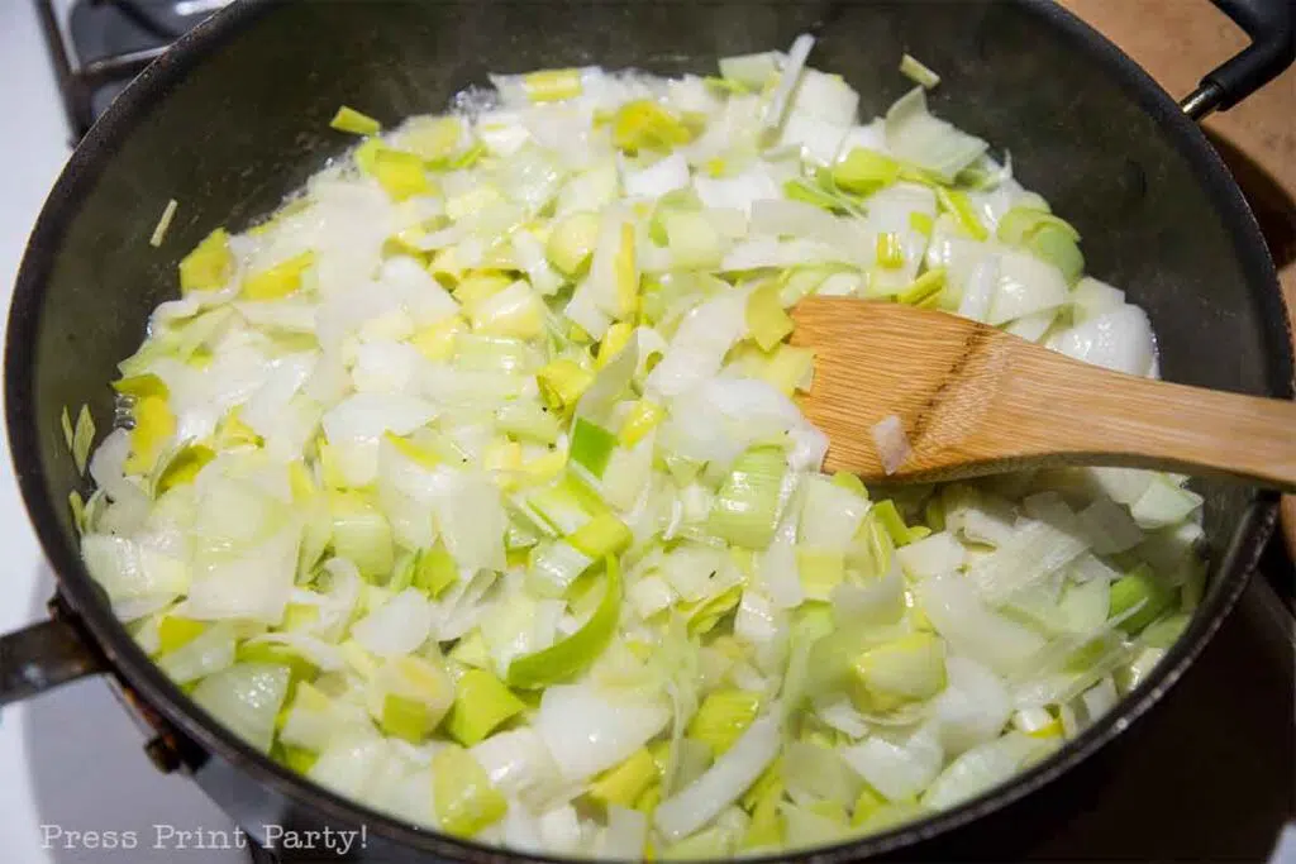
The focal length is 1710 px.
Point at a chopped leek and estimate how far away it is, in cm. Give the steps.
Position in the image: (575, 643)
Endpoints: (528, 688), (619, 595)
Apparent size = √((619 - 528)² + (688 - 595)²) = 130 px
True size ≈ 3.2 cm
Distance from the camera = focal length · true size / apparent size = 1710 · 3.2 / 130 = 42.1 cm
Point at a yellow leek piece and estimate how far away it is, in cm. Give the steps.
Position in the image: (627, 272)
Endpoints: (627, 223), (627, 315)
Apparent size = 315 - 223 = 92 px
True size ≈ 2.6 cm
Distance from the camera = focal length · true size / apparent size = 1710 · 2.6 / 92 = 48.3 cm
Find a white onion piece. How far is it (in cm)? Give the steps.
Position in the image: (720, 781)
Endpoints: (662, 833), (777, 726)
Apparent size = √((777 - 662)² + (833 - 726)²) = 157 px
True size ≈ 3.7 cm
Distance from the camera = focal length · true size / apparent size = 1710 · 3.7 / 157 = 40.3 cm
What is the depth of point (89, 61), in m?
0.55
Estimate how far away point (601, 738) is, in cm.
40.7
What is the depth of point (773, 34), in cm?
54.2
